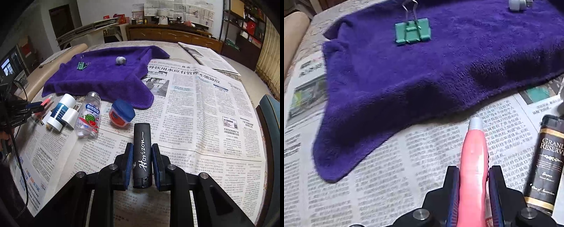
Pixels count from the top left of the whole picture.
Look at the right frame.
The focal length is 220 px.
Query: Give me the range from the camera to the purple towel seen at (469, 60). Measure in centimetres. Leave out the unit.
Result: 16.1
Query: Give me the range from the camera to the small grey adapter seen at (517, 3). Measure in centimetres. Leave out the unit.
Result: 25.8
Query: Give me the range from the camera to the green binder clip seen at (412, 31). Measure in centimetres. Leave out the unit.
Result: 25.3
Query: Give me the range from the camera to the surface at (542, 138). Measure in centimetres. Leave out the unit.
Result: 13.8
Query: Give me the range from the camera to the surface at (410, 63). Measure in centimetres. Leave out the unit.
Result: 23.1
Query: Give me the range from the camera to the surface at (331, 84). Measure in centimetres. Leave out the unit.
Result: 18.9
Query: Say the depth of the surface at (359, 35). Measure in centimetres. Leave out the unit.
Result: 27.7
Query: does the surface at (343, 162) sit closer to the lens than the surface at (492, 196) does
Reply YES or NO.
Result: NO
